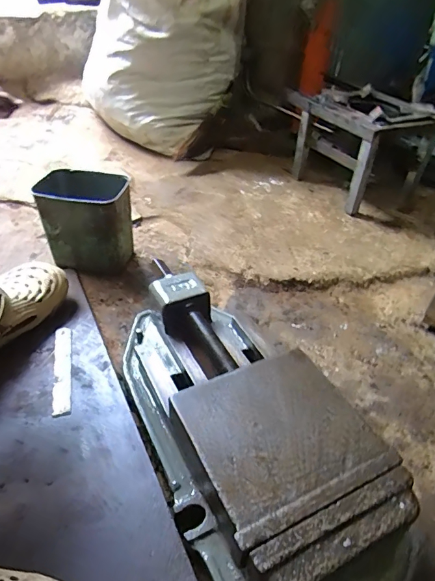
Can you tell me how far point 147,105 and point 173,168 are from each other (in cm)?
22.7

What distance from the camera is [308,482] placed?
0.376 meters

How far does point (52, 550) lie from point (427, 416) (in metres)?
0.516

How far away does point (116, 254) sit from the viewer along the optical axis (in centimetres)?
79.0

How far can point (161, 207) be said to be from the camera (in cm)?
103.6

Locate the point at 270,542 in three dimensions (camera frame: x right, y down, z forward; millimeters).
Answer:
(44, 212, 333)

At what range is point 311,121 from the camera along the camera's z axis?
3.511ft

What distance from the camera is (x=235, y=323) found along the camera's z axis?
61.7 centimetres

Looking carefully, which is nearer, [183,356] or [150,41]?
[183,356]

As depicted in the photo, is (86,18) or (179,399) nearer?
(179,399)

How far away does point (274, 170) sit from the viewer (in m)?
1.241

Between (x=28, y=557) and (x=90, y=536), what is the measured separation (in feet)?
0.199

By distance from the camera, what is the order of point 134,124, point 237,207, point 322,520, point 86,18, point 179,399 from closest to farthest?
point 322,520
point 179,399
point 237,207
point 134,124
point 86,18

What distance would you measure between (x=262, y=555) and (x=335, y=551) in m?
0.064

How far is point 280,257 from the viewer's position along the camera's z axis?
2.846 ft

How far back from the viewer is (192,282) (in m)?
0.599

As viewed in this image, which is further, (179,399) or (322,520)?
(179,399)

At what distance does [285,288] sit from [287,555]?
533 mm

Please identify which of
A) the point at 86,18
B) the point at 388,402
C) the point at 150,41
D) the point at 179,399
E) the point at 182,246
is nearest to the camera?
the point at 179,399

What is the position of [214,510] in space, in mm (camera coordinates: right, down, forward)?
(-3, 238, 431)

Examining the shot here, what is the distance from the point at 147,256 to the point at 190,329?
1.181 ft

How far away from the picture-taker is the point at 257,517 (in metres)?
0.349

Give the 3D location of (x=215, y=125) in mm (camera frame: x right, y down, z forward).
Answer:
(-6, -510, 1311)
